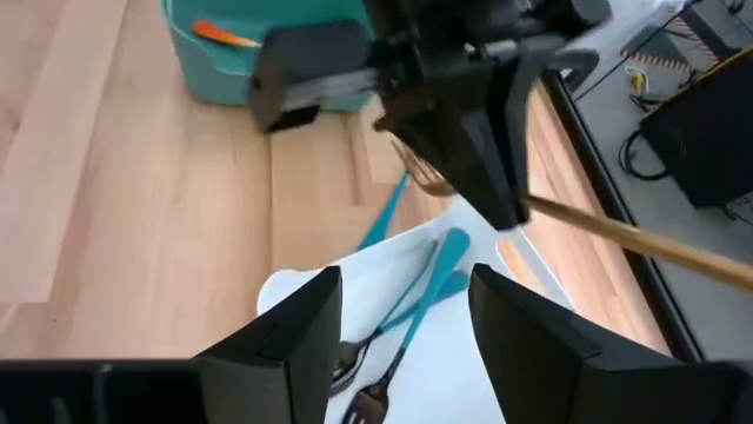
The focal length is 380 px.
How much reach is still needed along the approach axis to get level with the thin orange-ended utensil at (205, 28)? ~318 millimeters
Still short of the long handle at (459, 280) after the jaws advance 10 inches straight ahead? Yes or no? no
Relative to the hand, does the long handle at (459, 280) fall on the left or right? right
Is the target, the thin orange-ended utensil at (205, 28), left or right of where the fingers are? left
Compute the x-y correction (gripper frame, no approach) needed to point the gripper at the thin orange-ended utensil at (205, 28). 178 millimeters to the left, 96 millimeters up
